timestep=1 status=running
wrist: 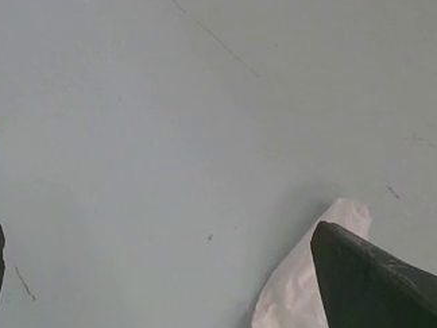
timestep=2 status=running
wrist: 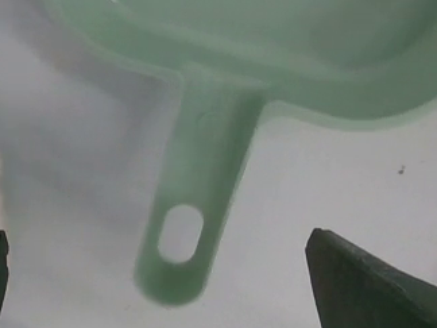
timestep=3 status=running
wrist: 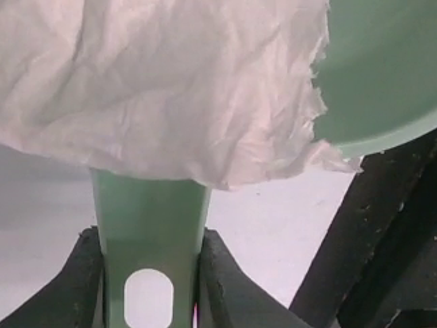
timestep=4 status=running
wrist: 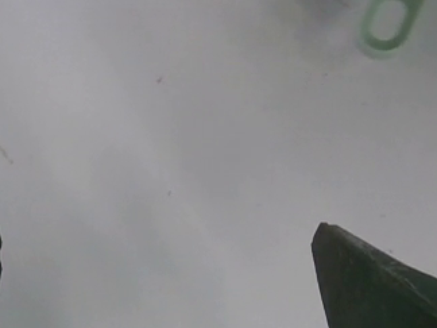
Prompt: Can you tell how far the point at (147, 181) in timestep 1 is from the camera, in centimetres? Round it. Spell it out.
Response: Thirty-four centimetres

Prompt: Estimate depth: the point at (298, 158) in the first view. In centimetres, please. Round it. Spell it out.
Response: Thirty-four centimetres

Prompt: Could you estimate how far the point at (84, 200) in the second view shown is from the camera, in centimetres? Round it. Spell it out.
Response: Twenty-two centimetres

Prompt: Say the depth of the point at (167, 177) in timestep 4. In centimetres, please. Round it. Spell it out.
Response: Thirty-three centimetres

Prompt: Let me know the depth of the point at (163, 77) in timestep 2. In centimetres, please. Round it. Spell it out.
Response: Nineteen centimetres

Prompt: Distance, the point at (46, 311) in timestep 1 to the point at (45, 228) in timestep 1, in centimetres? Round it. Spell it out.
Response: Five centimetres

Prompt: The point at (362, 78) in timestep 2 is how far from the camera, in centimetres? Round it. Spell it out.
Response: Eighteen centimetres

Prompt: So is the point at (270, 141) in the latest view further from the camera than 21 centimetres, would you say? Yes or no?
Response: Yes

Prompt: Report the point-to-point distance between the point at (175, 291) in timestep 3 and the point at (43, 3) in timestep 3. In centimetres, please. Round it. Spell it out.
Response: Seven centimetres

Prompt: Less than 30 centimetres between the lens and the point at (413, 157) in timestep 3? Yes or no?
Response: Yes

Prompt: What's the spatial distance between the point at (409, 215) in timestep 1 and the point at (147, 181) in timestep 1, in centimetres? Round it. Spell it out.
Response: Sixteen centimetres

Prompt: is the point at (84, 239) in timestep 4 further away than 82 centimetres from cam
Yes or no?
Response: No

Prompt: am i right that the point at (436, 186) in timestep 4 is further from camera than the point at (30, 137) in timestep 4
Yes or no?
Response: No

